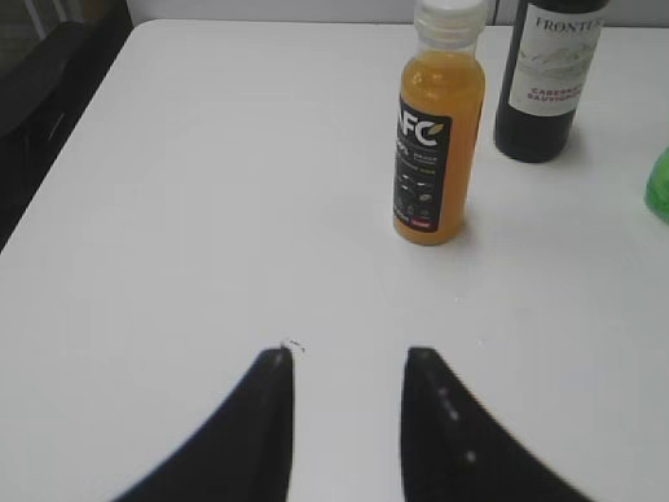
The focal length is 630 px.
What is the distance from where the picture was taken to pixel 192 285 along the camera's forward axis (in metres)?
0.445

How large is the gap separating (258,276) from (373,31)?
0.353 meters

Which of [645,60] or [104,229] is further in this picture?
[645,60]

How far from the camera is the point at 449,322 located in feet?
1.389

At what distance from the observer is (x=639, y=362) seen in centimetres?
40.3

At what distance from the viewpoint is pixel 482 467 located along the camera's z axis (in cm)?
7.9

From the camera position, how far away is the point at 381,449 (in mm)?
366

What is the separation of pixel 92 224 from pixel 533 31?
35.4cm

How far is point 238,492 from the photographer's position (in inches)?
2.90

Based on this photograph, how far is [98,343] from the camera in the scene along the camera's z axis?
41.3 cm

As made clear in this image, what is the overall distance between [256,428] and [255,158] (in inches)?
18.22

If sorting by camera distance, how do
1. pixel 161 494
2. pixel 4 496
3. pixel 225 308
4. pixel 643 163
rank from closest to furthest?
pixel 161 494, pixel 4 496, pixel 225 308, pixel 643 163

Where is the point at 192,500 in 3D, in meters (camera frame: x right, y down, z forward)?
(-0.016, 0.027, 0.072)

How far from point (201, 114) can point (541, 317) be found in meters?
0.345

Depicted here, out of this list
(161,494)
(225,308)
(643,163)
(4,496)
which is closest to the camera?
(161,494)

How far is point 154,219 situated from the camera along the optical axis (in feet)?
1.601

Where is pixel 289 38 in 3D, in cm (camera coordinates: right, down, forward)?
(-4.8, -22.7, 66.9)

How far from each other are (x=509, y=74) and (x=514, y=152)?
0.219ft

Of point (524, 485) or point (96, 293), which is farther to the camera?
point (96, 293)

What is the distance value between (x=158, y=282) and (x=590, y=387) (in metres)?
0.290

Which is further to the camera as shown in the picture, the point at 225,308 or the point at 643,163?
the point at 643,163

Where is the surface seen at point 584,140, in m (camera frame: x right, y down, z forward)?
(0.217, -0.096, 0.552)

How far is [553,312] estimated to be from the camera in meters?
0.428
